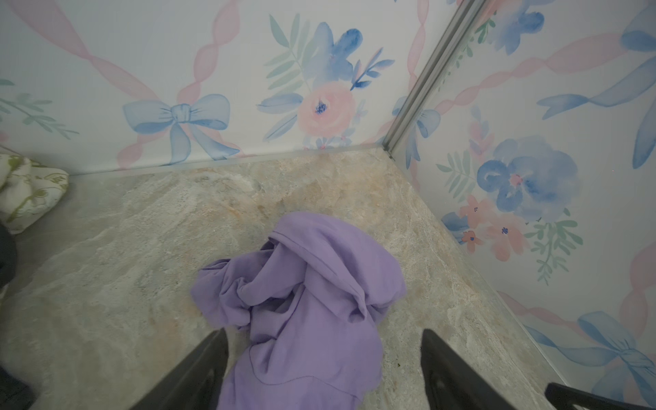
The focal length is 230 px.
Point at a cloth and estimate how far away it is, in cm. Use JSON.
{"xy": [311, 291], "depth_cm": 24.0}
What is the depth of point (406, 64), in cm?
49.2
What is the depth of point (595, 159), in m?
0.353
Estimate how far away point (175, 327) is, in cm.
26.7
